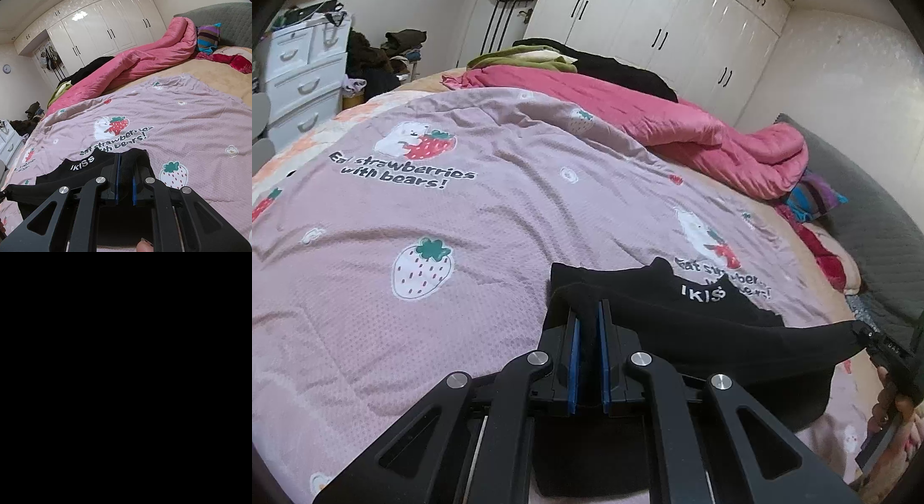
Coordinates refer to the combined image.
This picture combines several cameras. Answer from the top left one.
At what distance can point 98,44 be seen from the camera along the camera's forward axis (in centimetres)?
197.4

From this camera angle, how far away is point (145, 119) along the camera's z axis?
0.39m

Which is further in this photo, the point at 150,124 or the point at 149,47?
the point at 149,47

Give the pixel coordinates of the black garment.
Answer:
(87, 171)

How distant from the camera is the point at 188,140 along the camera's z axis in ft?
0.84

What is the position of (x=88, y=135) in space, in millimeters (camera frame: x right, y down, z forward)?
(-149, 37, 458)

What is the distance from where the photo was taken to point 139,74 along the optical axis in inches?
31.63

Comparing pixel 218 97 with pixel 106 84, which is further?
pixel 106 84

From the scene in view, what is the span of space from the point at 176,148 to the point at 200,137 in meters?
0.07

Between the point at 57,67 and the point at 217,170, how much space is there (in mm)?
3513

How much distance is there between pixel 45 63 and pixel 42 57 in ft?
0.82

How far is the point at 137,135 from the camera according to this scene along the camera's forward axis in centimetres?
34.2

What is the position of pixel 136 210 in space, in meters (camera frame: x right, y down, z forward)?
(0.019, 0.157, 0.178)

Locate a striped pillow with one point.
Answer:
(208, 36)

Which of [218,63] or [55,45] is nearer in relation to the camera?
[218,63]

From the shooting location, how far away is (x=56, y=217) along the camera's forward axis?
0.133 ft

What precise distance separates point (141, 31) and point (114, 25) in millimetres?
568

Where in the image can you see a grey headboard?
(242, 25)

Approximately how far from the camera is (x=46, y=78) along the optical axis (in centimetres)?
262.6

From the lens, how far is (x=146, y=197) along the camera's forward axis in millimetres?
65
